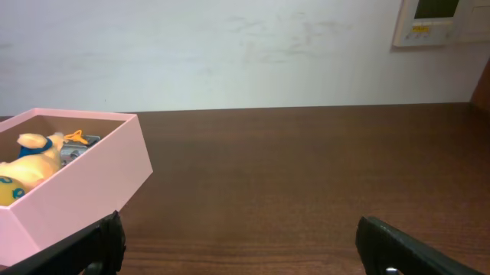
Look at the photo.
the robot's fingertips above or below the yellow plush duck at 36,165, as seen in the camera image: below
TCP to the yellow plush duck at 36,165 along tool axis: 211 mm
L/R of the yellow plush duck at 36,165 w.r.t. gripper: left
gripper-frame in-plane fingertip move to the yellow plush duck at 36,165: 279 mm left; 101 mm down
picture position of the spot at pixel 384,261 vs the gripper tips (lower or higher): lower
